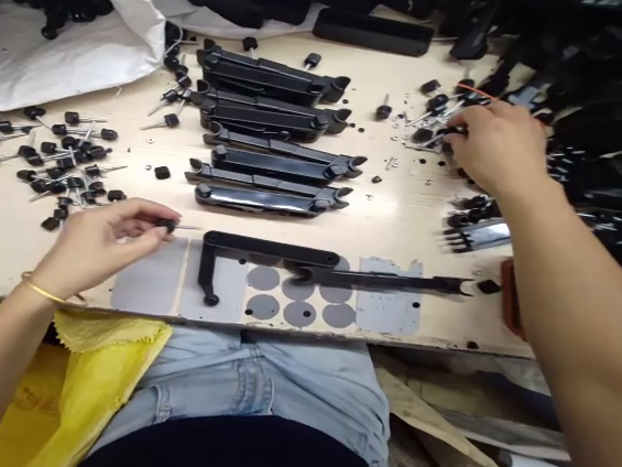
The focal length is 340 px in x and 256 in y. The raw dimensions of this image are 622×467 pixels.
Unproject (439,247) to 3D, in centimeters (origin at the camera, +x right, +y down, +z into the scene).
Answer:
(12.6, 1.9, 42.2)

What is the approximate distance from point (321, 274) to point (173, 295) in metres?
0.154

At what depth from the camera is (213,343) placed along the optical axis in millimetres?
404

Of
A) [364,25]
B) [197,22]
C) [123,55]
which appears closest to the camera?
[123,55]

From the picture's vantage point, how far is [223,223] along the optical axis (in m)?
0.357

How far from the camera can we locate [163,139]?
0.350 meters

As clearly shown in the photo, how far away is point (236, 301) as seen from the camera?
0.356 m

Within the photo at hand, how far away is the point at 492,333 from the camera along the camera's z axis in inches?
16.94

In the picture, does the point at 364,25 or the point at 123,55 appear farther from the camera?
the point at 364,25

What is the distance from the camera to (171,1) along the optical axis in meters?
0.331

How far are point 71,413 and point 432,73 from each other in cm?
61.2

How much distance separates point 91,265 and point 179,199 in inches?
6.28

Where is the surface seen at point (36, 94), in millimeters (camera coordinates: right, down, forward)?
(-281, -191, 289)

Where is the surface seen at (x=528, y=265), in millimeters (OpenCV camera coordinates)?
(158, 31, 328)

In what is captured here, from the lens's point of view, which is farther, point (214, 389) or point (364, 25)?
point (364, 25)

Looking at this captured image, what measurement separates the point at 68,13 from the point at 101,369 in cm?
51.5

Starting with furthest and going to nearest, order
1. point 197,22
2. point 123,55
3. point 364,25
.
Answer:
point 364,25, point 197,22, point 123,55

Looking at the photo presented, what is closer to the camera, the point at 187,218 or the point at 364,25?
the point at 187,218

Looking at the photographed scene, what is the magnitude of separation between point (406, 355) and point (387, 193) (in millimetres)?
726

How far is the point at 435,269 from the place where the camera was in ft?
1.373

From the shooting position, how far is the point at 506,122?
358 mm

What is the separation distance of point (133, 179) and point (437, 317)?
1.221 ft

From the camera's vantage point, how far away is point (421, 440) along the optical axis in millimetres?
634
